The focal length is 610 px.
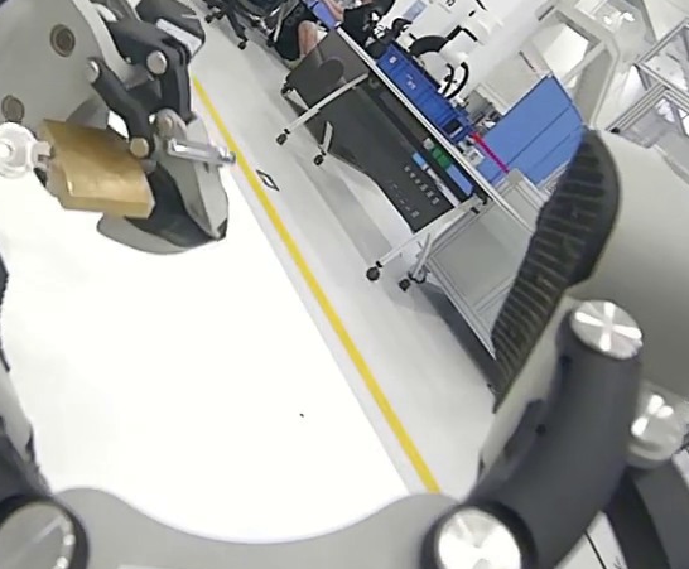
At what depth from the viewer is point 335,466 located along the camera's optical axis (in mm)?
502

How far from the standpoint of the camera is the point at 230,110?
342.3cm

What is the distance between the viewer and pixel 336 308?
2.703 metres

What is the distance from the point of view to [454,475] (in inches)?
98.13

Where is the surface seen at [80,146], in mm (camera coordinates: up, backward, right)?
(49, -207, -96)

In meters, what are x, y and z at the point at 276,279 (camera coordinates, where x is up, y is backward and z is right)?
(0.004, -0.627, -0.065)

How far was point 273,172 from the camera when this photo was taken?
3243mm

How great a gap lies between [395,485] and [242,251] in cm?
24.6

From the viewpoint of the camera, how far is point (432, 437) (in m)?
2.561

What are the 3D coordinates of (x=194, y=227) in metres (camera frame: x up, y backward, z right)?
(0.020, -0.226, -0.055)

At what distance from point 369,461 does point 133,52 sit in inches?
16.53

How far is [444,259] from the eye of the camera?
3.735 metres

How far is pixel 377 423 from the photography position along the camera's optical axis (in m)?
2.320

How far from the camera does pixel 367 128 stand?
3.713 m

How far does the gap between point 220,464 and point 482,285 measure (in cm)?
332.8
